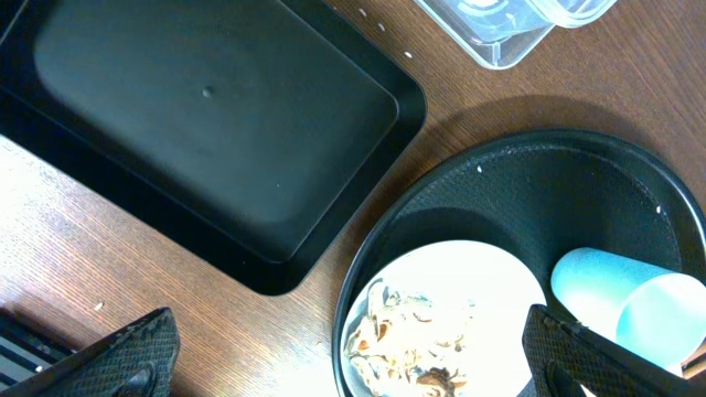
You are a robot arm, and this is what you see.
Q1. For this image, determine the depth of the surface at (220, 238).
(A) 28.3 cm (B) 15.3 cm
A1. A

Q2. Straight-line distance, the surface at (456, 64) to the surface at (220, 238)?
(A) 23.3 cm (B) 4.9 cm (C) 10.7 cm
A2. A

Q3. Of the surface at (374, 182) and the surface at (544, 234), which lies nearer to the camera?
(A) the surface at (544, 234) (B) the surface at (374, 182)
A3. B

